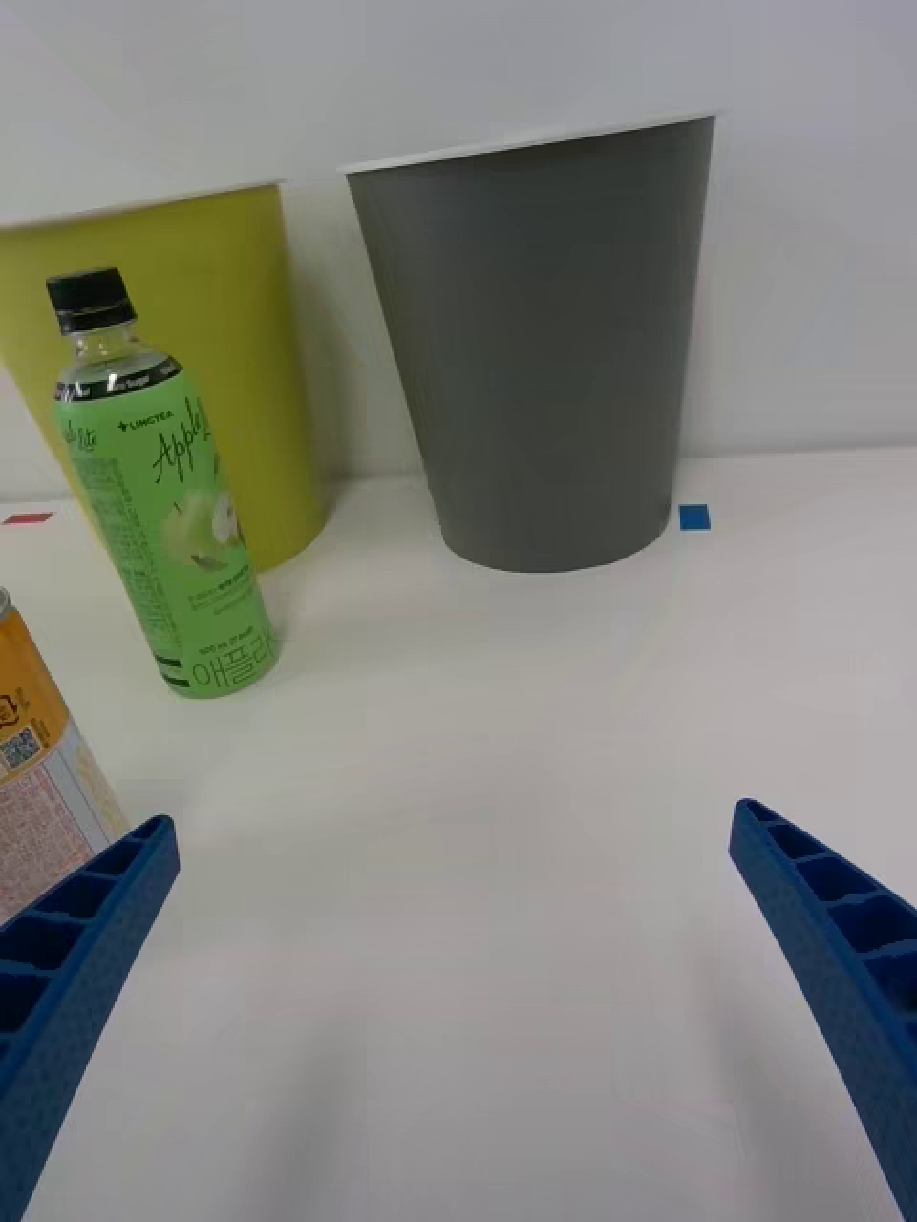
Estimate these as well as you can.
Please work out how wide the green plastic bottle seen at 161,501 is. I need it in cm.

6.2 cm

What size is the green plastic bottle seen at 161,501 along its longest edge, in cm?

20.6 cm

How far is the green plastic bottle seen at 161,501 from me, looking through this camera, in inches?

13.2 in

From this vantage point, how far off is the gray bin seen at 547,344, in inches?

15.0 in

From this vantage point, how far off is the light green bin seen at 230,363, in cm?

43.5 cm

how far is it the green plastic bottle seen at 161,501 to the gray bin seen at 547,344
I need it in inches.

8.0 in

